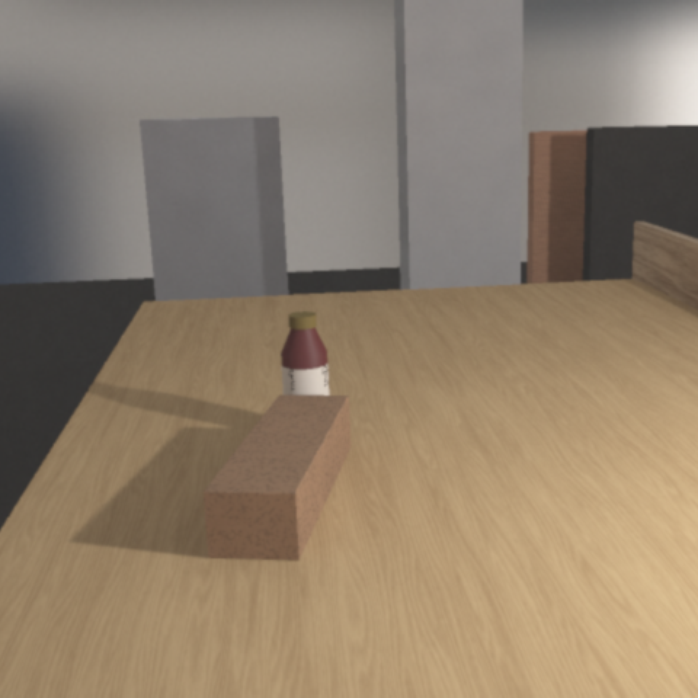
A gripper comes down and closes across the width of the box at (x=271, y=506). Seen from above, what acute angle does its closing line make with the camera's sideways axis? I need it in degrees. 10°
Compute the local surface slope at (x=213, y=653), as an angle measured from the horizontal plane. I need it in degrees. 0°
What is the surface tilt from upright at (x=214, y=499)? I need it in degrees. 2°
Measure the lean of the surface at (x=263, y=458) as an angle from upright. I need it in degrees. 90°
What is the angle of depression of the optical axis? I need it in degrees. 15°
